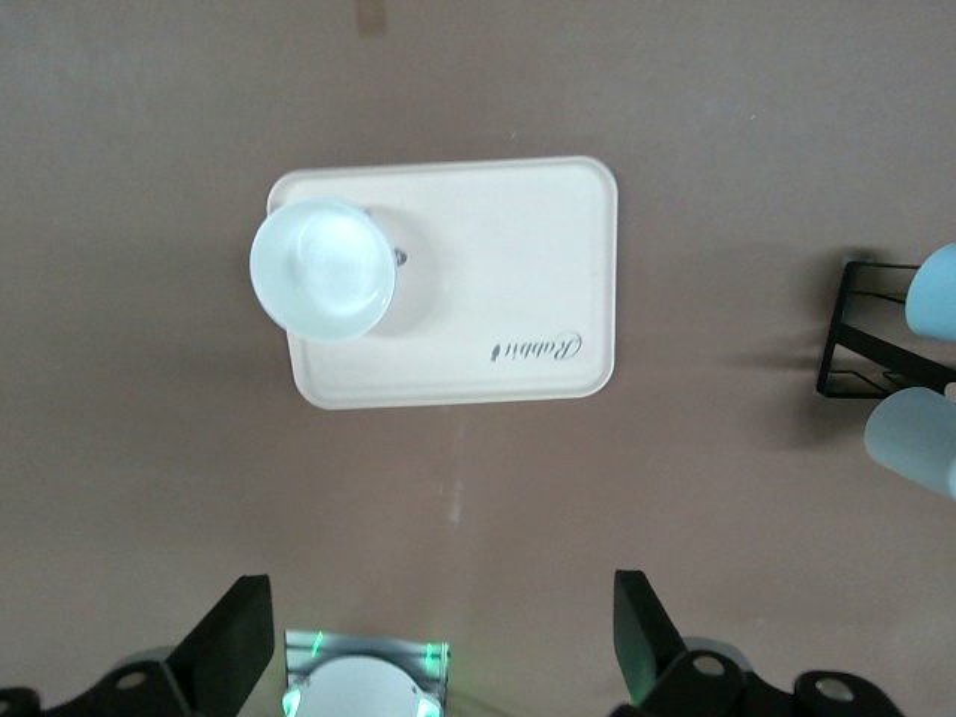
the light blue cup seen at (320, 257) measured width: 4.7 in.
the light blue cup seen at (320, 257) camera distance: 20.2 in.
